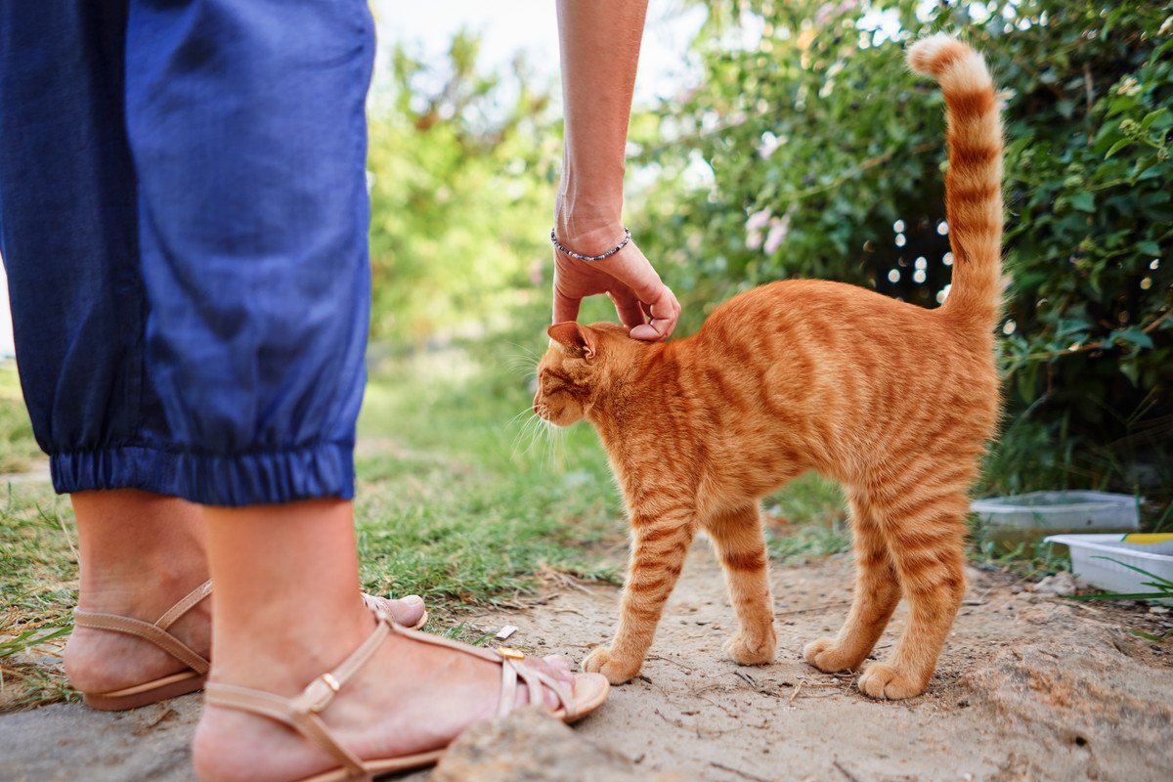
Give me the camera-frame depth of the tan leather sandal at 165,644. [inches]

Roughly 24.9 in.

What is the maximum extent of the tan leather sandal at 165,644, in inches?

Somewhere around 9.0 in.

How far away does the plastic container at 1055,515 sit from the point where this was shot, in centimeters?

98.2 cm, roughly.

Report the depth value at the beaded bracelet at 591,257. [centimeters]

Depth: 72.0 cm.

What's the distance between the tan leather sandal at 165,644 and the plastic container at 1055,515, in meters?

Around 0.829 m, point to point.

